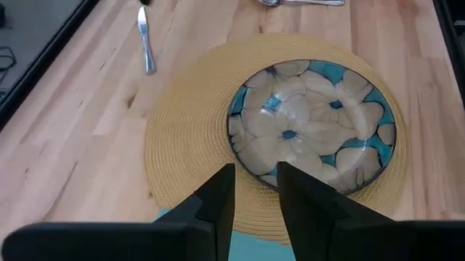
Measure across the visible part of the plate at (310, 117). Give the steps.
Real size ≈ 21.4 cm
Opposite edges: (226, 120), (395, 131)
Apparent size = sqrt((395 - 226)^2 + (131 - 120)^2) = 169 px
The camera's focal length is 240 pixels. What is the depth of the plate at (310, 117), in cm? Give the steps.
Depth = focal length * real size / apparent size = 240 * 21.4 / 169 = 30.4 cm
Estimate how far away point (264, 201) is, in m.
0.292
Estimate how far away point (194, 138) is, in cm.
35.1
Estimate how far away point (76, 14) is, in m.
0.549
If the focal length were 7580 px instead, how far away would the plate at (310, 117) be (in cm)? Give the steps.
Depth = focal length * real size / apparent size = 7580 * 21.4 / 169 = 959.8 cm
